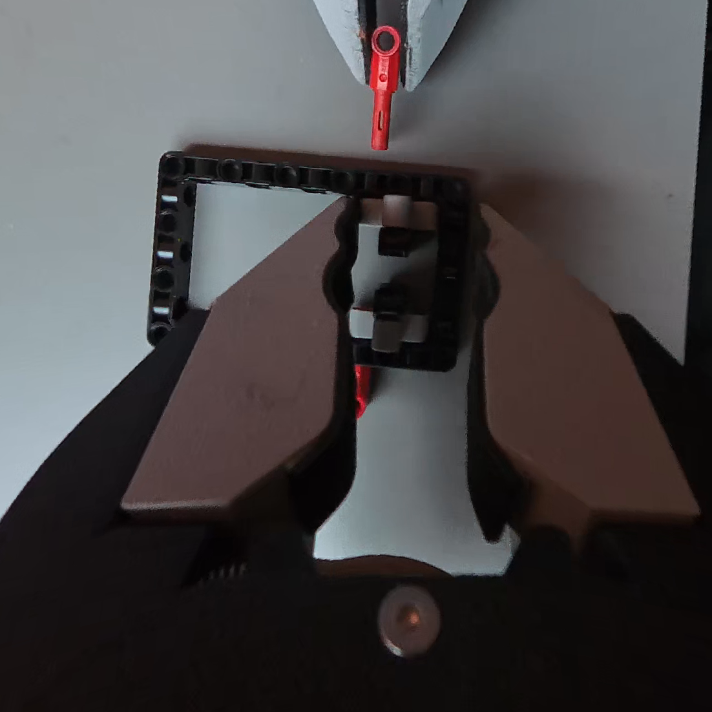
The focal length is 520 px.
closest between point (97, 163) and point (650, 619): Point (650, 619).
depth reading for point (151, 437): 7.9 cm.
depth at point (384, 418): 16.3 cm.
depth at point (17, 129): 15.5 cm.
point (151, 437) → point (384, 418) length: 9.2 cm.
